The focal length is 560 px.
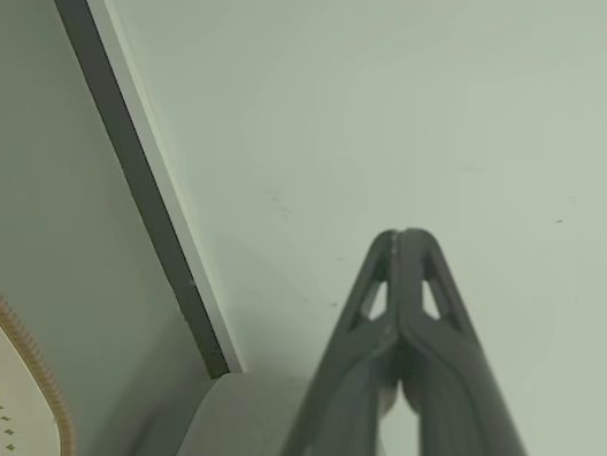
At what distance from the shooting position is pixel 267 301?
2.750 ft

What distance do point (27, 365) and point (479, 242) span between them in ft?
1.69

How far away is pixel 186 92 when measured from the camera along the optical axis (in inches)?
27.59

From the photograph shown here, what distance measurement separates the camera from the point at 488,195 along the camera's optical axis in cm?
68.2

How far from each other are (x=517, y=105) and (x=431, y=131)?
10.5 cm

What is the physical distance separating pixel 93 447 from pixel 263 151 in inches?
17.03

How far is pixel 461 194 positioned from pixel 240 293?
0.35 m

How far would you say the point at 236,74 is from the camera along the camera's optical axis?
67.8cm

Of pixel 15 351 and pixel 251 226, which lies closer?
pixel 15 351

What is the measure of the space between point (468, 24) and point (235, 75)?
0.899 ft

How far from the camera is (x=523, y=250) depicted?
70.4cm

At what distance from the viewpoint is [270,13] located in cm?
63.4

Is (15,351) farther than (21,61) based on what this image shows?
No

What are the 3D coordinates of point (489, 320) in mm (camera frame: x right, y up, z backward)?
(258, -130, -759)

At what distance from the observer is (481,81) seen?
2.029 feet

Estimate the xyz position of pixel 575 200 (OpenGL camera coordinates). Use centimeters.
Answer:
(33.5, 3.4, -65.6)

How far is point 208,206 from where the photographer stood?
776 millimetres

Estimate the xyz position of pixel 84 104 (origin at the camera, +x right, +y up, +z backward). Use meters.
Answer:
(-0.277, 0.159, -0.767)

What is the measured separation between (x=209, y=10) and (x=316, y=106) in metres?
0.16

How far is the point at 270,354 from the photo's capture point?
0.89m
